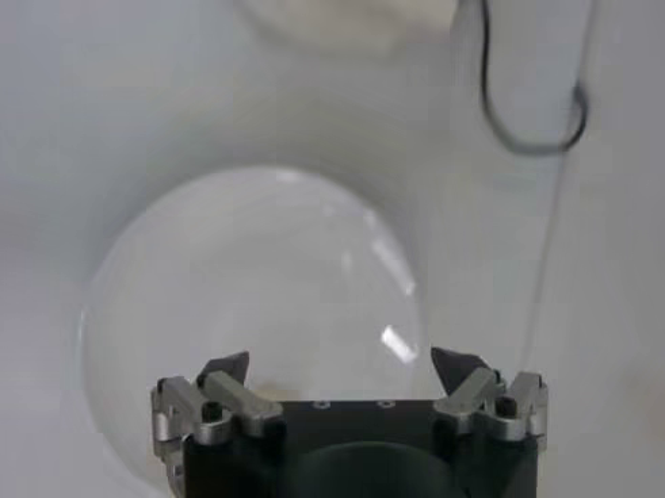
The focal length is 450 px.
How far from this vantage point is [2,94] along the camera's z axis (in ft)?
1.112

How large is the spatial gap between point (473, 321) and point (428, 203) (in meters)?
0.147

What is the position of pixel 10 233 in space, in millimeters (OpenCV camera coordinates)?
(-256, -12, 346)

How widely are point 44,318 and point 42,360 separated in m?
0.035

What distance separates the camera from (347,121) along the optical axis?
441 millimetres

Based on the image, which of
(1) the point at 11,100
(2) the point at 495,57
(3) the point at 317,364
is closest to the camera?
(1) the point at 11,100

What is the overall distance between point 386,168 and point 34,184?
314 mm

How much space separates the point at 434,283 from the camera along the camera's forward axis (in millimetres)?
488

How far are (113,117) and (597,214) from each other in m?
0.530

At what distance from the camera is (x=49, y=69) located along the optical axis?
0.349 metres

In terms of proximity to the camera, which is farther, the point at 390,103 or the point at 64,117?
the point at 390,103

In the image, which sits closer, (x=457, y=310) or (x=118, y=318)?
(x=118, y=318)

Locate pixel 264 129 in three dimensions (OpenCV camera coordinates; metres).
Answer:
(-0.062, -0.110, 0.413)

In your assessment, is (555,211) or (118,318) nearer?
(118,318)

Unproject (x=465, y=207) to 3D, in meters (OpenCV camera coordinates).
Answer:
(0.146, -0.045, 0.496)

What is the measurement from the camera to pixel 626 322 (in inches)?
19.00

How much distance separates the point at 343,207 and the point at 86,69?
0.245 metres

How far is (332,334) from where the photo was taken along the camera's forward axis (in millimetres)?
445

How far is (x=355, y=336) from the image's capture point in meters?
0.454

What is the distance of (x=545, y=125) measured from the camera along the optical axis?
0.528 meters

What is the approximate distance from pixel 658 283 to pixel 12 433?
24.93 inches

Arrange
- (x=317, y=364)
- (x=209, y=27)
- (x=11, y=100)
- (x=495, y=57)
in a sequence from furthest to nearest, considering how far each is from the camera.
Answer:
1. (x=495, y=57)
2. (x=317, y=364)
3. (x=209, y=27)
4. (x=11, y=100)

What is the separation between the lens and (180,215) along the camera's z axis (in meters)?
0.377
